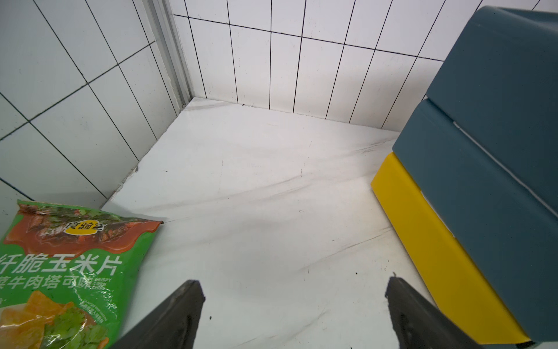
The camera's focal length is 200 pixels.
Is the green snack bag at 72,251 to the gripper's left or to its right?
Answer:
left
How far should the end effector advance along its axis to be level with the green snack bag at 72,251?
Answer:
6.8 cm
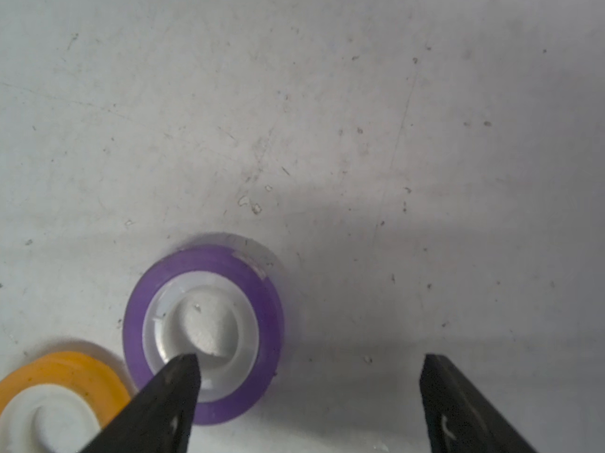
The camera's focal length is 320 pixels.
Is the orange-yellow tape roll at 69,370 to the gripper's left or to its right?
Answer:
left
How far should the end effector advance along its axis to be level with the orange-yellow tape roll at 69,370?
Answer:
0.7 cm
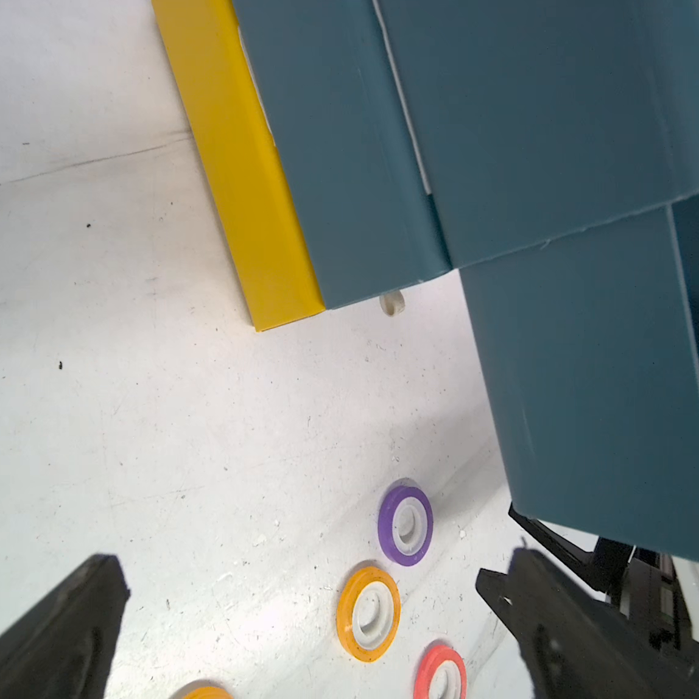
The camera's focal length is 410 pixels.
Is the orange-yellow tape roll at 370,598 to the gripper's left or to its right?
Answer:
right
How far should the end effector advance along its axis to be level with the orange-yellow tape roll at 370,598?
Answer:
12.5 cm
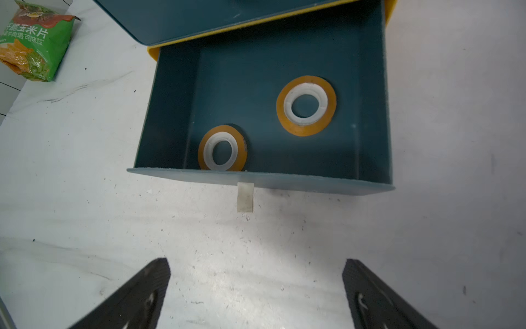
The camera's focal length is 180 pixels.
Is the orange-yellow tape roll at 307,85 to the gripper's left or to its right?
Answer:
right
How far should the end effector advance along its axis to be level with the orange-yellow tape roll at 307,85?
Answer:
12.8 cm
